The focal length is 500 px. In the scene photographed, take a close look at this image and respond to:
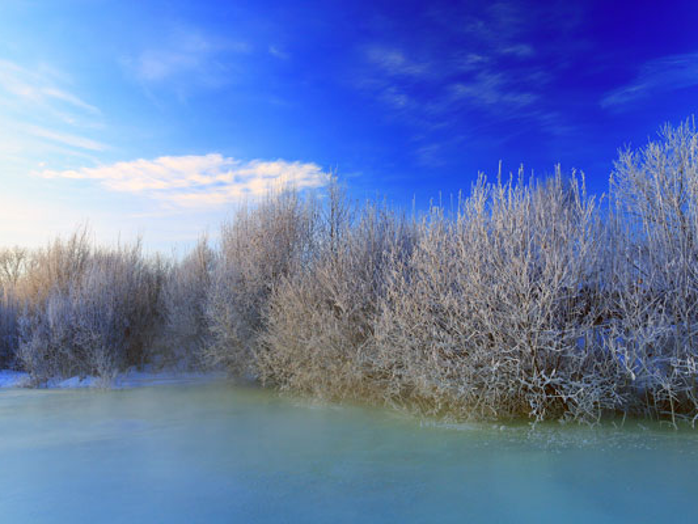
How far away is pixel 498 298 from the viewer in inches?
291

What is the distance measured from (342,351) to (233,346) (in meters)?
4.52

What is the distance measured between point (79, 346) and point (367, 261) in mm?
9799

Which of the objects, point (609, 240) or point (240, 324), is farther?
point (240, 324)

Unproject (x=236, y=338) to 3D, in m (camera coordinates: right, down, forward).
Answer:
(-2.93, 1.99, 12.98)

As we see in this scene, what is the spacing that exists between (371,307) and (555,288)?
3972 millimetres

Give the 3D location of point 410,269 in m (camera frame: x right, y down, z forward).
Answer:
(1.22, 0.14, 9.90)

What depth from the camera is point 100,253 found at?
1884 cm

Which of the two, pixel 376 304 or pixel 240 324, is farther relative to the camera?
pixel 240 324

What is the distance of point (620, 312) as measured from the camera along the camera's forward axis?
25.5ft

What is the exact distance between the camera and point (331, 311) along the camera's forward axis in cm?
1019

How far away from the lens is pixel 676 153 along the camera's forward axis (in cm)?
831

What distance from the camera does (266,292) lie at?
13757mm

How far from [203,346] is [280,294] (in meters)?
5.48

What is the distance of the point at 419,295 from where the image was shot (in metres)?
8.20

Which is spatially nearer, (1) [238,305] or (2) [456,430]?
(2) [456,430]

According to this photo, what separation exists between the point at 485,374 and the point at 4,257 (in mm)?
36508

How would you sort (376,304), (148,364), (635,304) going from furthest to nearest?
(148,364)
(376,304)
(635,304)

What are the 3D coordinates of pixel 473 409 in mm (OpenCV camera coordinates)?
(1923, 2278, 7727)

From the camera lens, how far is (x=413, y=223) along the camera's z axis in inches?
484

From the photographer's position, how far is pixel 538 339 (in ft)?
23.5

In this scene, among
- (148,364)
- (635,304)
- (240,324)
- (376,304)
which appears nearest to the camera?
(635,304)

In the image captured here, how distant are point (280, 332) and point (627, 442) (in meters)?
6.99
